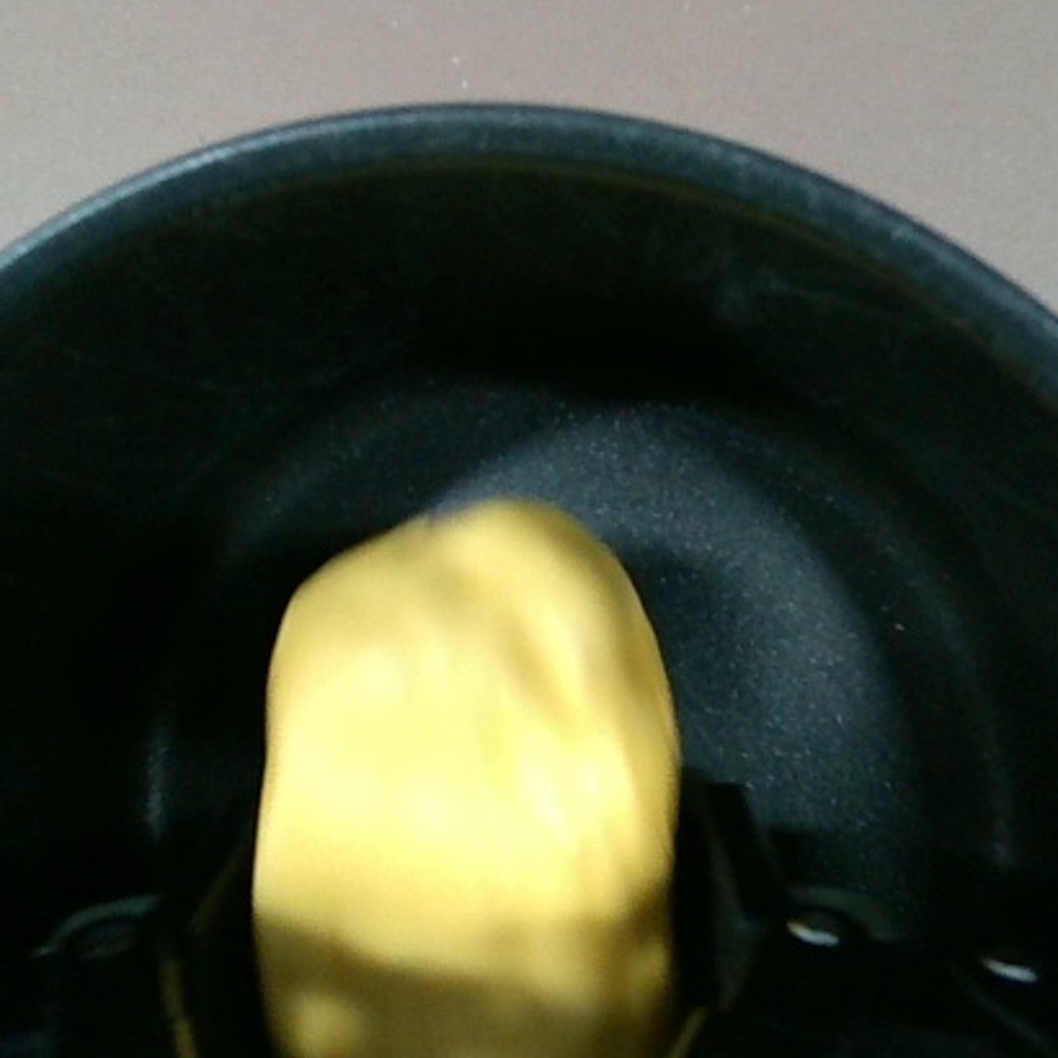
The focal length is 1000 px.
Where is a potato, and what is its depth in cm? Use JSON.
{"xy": [460, 770], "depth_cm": 11.2}
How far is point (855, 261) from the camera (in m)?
0.094
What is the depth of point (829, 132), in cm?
17.9
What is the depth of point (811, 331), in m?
0.118
